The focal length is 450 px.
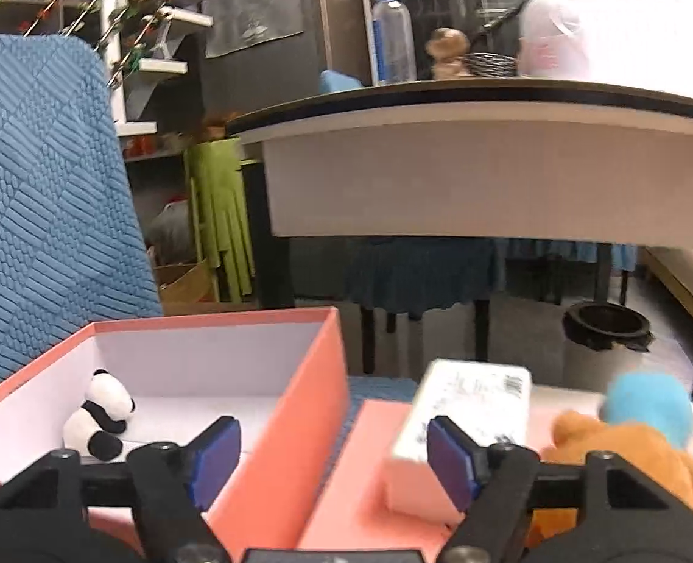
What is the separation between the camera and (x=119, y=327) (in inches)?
20.66

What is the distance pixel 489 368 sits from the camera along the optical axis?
35.9 centimetres

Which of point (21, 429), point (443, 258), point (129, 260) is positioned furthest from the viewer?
point (443, 258)

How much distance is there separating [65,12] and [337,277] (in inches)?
71.87

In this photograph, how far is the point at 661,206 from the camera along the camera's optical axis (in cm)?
48.1

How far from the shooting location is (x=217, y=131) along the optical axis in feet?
5.894

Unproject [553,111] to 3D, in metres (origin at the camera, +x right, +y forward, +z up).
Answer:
(0.215, 0.417, 0.180)

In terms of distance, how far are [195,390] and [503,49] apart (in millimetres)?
2352

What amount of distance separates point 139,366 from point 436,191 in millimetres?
444

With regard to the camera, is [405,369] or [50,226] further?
[405,369]

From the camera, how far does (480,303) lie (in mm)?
1272

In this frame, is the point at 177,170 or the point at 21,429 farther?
the point at 177,170

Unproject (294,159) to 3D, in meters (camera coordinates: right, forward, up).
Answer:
(-0.074, 0.641, 0.178)

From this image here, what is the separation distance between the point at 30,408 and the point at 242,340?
0.867 ft

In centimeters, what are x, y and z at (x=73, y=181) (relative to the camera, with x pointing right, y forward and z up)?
(-35.0, 50.3, 13.6)

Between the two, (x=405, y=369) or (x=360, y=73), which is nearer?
(x=405, y=369)

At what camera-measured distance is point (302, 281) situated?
2124 millimetres

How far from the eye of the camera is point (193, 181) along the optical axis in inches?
72.40

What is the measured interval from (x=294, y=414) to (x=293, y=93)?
1815 mm

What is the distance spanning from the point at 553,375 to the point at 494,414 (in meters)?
1.129

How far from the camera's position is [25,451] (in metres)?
0.383

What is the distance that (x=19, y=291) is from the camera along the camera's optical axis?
41.9 centimetres

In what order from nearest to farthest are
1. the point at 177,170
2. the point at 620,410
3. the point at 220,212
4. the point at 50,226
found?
1. the point at 620,410
2. the point at 50,226
3. the point at 220,212
4. the point at 177,170
